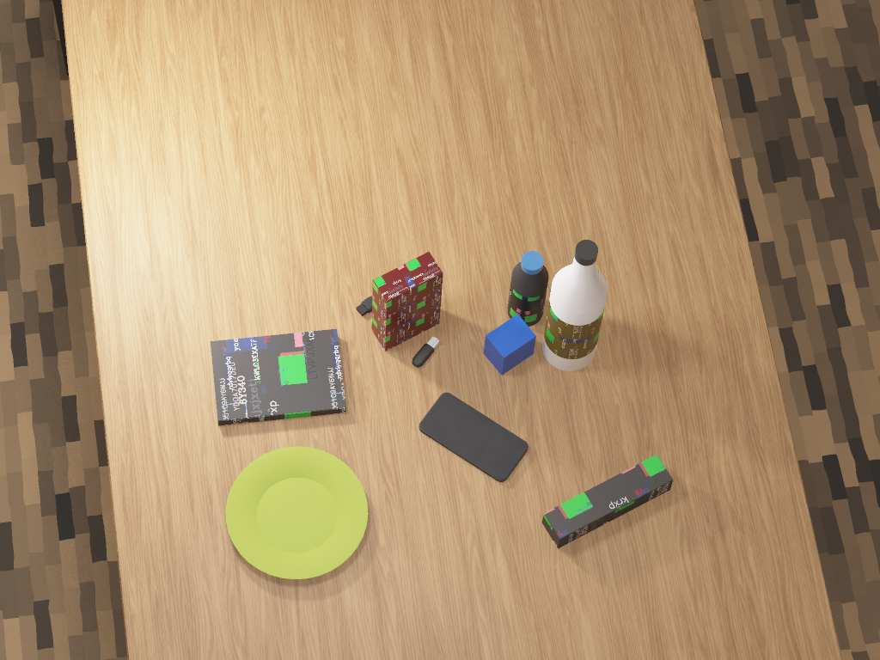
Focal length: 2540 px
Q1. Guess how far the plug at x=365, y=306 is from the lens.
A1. 3.60 metres

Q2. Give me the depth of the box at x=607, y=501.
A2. 3.45 metres

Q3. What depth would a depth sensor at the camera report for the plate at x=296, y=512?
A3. 3.47 metres

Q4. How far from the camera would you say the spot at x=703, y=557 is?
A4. 3.46 metres

